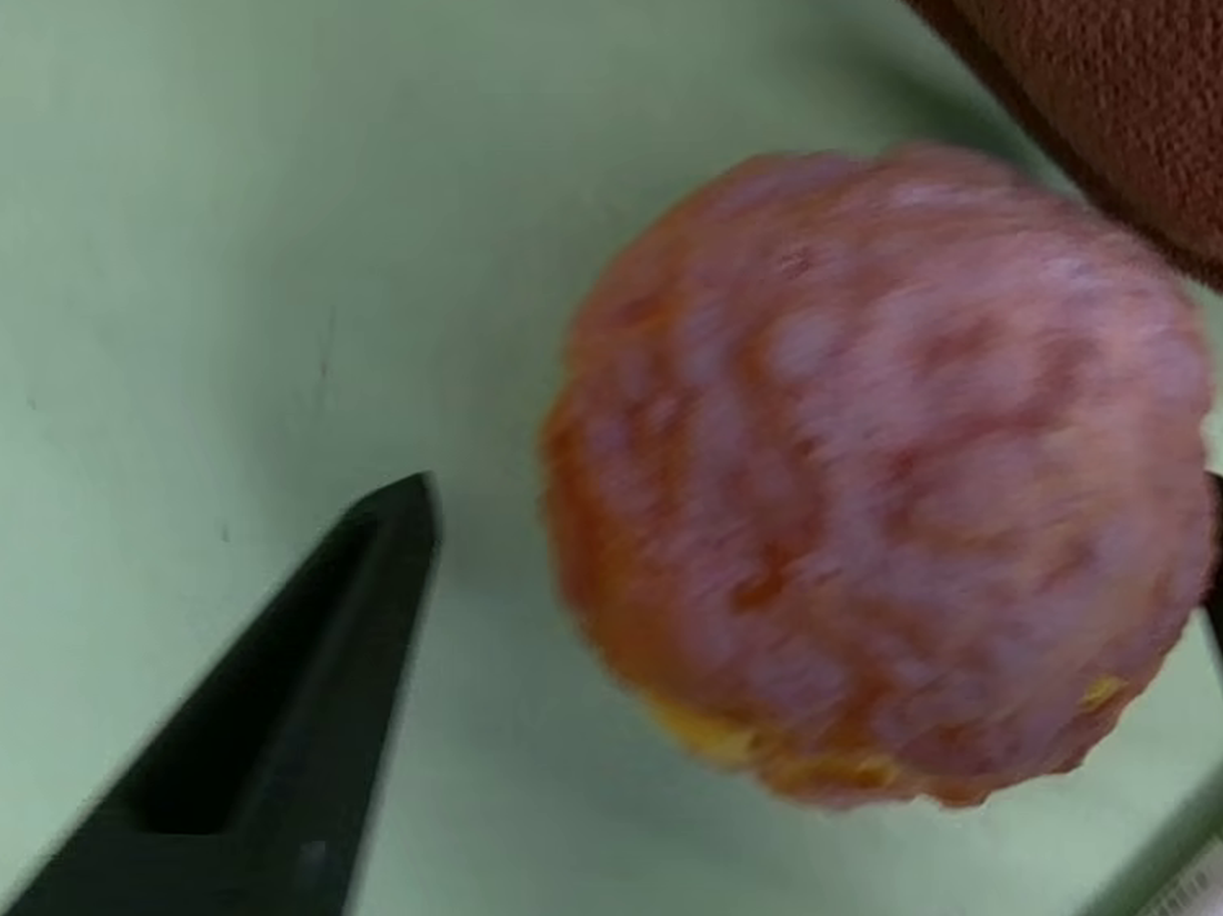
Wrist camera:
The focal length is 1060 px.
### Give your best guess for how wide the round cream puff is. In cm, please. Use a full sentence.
The round cream puff is roughly 6.2 cm across.

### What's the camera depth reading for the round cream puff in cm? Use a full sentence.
Relative to the camera, the round cream puff sits at a depth of 8.9 cm.

